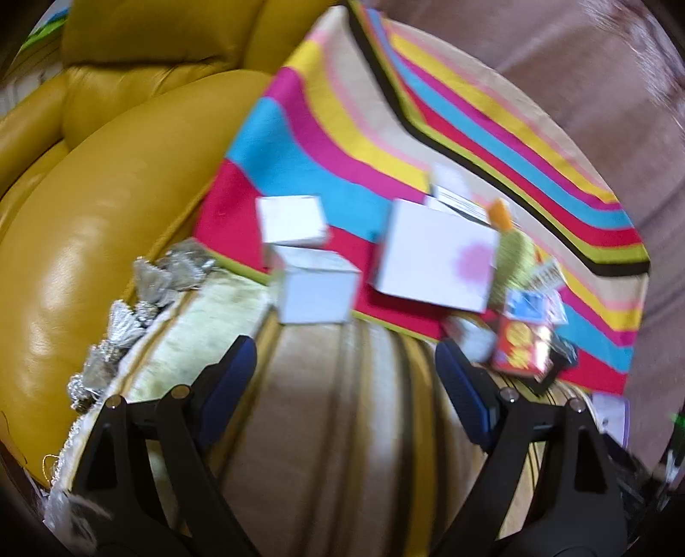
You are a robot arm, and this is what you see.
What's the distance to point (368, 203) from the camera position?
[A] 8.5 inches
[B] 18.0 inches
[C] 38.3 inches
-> A
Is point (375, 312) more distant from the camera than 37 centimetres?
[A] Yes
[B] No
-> B
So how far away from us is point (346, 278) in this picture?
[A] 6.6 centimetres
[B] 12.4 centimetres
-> B
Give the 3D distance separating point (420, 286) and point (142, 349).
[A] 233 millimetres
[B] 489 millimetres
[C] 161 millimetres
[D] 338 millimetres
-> C
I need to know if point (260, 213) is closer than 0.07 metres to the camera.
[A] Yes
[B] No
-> B
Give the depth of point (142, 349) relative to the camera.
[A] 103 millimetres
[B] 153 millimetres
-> A
